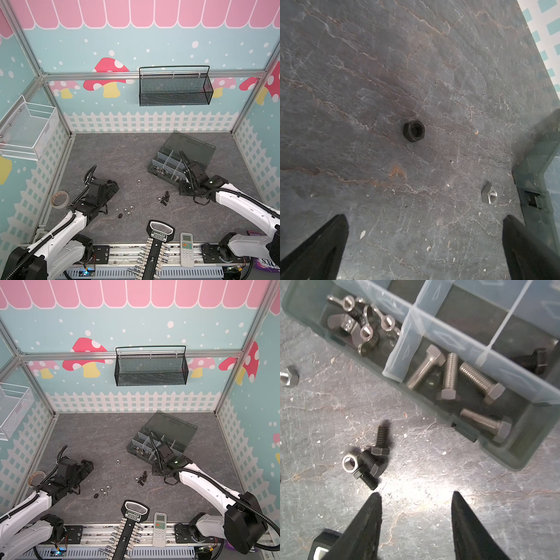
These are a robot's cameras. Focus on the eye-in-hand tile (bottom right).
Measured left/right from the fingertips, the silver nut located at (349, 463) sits 8.8 cm left.
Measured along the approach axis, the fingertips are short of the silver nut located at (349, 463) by 10.1 cm.
